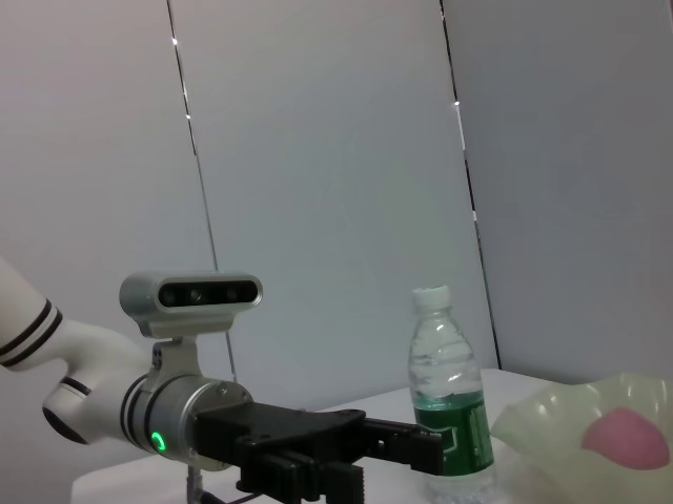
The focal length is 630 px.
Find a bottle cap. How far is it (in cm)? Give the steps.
Pixel: (433, 298)
Edge pixels: (414, 300), (450, 296)
Size in the image = √((450 − 414)² + (300 − 296)²) = 36 px
True size ≈ 3.0 cm
Distance = focal length × true size / size in the image = 630 × 3.0 / 36 = 52.5 cm
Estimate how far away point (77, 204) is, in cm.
80.5
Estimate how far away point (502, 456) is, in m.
0.610
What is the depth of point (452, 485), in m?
0.509
